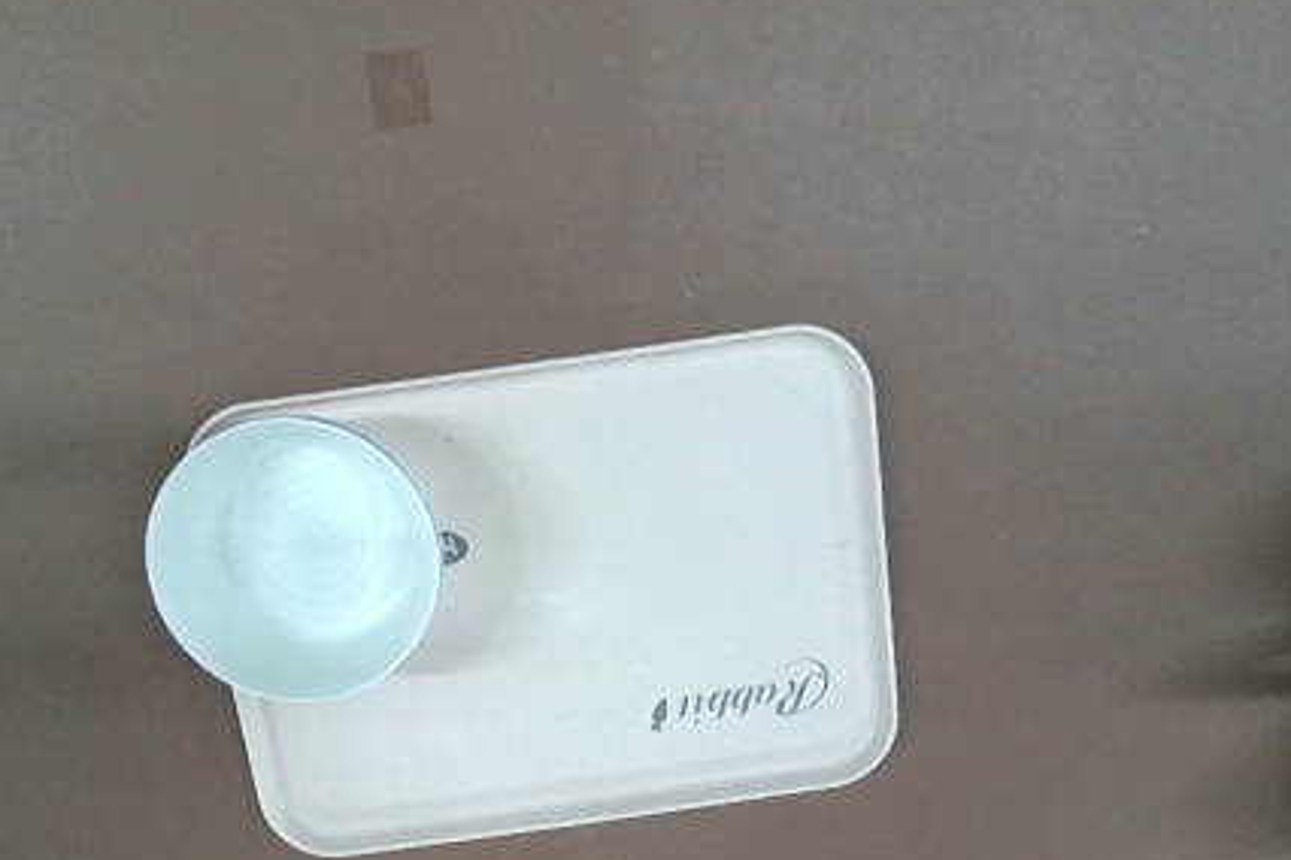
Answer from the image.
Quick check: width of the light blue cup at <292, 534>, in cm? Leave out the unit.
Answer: 11.9
